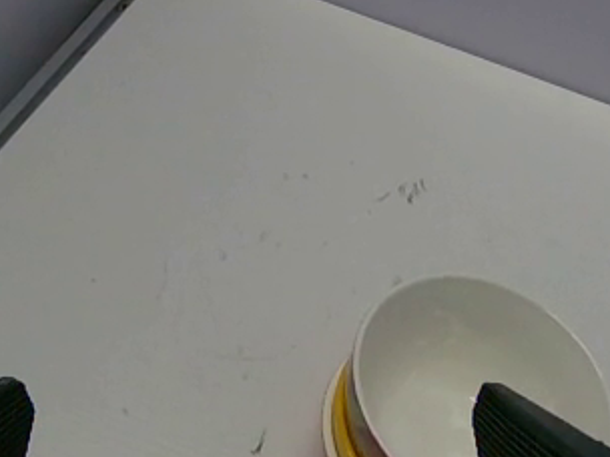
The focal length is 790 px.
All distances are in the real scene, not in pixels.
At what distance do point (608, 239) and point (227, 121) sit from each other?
0.881 feet

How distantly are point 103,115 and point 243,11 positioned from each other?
0.163 metres

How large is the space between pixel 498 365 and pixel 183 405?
0.521 ft

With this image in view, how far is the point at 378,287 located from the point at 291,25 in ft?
0.838

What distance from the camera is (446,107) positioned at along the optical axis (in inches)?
23.36

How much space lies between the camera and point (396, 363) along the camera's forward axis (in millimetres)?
351

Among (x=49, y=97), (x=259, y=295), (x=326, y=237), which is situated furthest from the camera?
(x=49, y=97)

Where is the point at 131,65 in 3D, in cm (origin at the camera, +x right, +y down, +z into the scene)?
(-12.4, -11.5, 56.7)

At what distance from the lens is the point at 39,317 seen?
16.47 inches

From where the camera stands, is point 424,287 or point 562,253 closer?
point 424,287

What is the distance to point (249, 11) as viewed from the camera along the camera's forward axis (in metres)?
0.632

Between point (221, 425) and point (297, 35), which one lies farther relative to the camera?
point (297, 35)

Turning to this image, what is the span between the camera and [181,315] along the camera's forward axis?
43.3 centimetres

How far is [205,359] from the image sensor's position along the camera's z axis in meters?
0.418

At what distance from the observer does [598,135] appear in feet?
1.979

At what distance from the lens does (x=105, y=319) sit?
1.392 feet

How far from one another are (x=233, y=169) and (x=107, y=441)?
205 mm

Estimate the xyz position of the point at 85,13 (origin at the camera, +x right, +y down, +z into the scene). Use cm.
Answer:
(-18.0, -17.5, 65.2)

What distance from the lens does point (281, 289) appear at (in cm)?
45.8

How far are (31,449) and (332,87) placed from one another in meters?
0.339

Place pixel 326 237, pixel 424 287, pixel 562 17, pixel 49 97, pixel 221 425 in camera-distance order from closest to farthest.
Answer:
pixel 424 287 → pixel 221 425 → pixel 326 237 → pixel 49 97 → pixel 562 17

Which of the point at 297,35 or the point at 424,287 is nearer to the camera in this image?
the point at 424,287

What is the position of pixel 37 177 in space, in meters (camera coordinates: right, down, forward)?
(-0.165, -0.031, 0.484)
